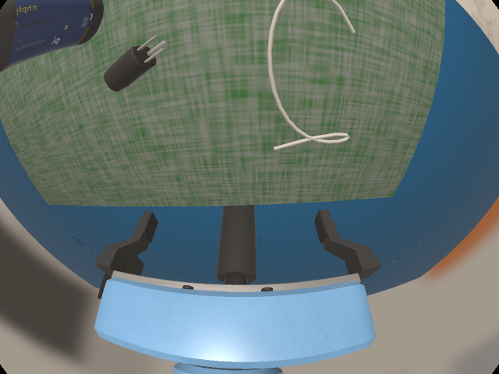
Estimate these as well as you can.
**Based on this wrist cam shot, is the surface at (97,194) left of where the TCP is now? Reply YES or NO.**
YES

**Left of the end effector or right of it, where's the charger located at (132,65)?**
left

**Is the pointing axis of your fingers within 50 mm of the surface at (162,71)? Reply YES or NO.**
NO

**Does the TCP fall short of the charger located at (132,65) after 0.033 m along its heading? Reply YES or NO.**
YES

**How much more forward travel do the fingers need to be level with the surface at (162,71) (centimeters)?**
9.9 cm

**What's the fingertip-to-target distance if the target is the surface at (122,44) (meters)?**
0.185 m

